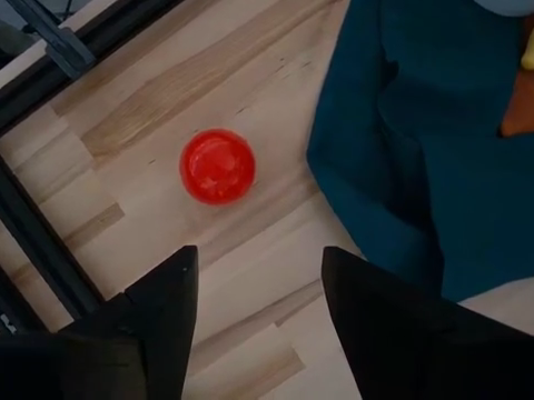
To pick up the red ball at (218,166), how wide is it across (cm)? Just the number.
5.1
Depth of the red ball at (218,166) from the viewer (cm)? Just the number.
24.7
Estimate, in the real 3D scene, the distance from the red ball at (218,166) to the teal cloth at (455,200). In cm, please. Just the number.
15.9
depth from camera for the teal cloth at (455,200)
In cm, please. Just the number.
23.6
